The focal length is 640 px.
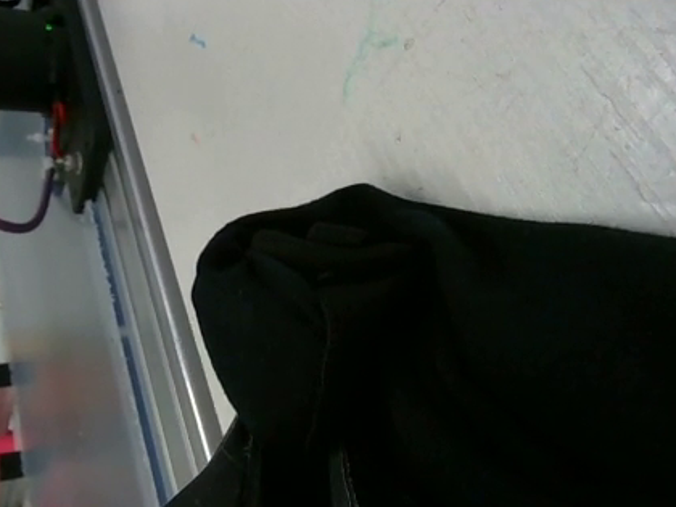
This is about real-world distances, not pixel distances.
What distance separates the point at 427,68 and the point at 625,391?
0.246 feet

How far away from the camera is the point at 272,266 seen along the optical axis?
0.111 m

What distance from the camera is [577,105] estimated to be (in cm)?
10.2

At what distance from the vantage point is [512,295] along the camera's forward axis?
92 mm

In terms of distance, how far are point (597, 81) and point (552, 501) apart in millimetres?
62

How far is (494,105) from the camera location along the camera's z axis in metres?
0.115

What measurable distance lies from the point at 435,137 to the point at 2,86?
314mm

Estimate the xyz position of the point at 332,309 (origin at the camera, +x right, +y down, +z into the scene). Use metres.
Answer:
(-0.001, 0.009, 0.099)

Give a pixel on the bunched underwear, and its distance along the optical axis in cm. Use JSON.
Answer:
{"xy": [502, 395], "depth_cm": 9.4}

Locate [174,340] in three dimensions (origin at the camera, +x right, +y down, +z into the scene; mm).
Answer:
(-69, 37, 264)

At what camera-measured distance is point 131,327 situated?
1.025ft

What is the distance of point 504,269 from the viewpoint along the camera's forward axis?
0.095 meters

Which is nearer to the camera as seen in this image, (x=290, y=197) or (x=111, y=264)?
(x=290, y=197)

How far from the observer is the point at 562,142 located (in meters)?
0.105

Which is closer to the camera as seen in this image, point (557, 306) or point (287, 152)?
point (557, 306)

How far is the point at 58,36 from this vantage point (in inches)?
13.68

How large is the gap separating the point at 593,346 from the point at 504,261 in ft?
0.061

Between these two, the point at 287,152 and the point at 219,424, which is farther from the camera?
the point at 219,424
